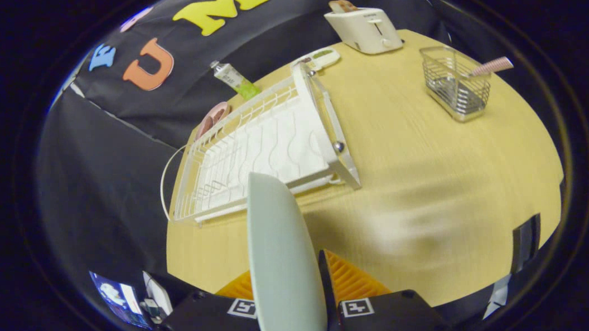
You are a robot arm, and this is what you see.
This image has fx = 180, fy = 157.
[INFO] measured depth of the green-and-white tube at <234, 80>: 47cm
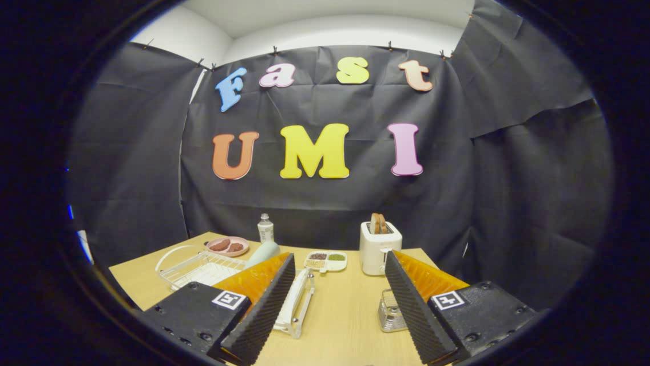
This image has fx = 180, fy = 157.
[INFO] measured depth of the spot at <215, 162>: 94cm
